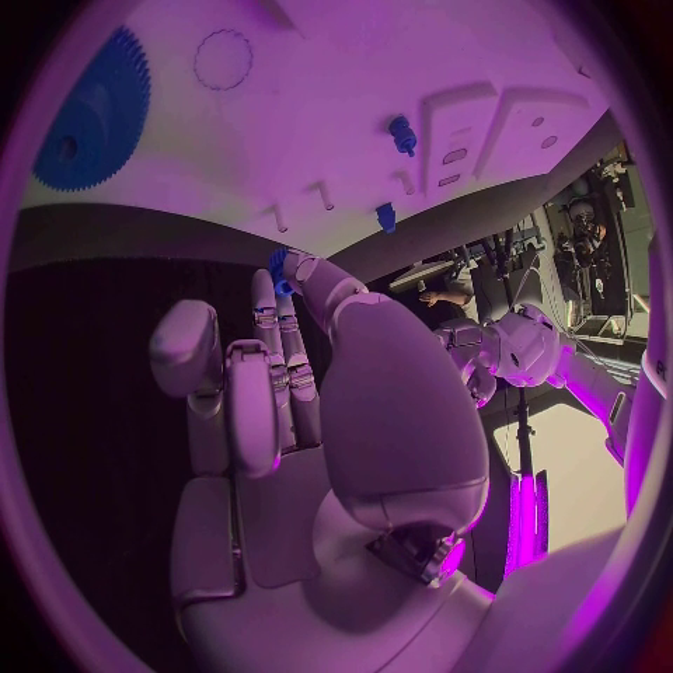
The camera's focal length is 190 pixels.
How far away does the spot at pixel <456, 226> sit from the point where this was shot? 0.316 metres
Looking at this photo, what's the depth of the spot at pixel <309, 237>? 0.219 metres
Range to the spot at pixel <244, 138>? 0.074 metres
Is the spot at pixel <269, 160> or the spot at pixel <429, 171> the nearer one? the spot at pixel <269, 160>
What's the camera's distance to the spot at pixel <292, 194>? 0.135 metres
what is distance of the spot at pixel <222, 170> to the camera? 0.086 metres
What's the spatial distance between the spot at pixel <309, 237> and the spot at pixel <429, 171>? 0.147 metres
